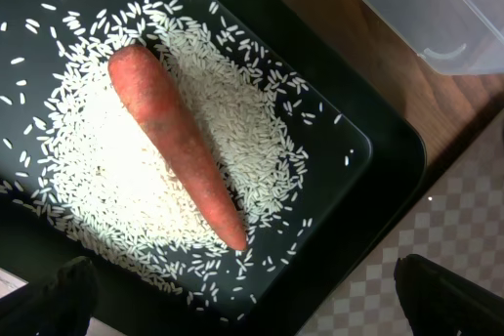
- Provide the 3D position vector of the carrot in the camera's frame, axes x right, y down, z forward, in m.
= (-0.049, -0.037, 0.158)
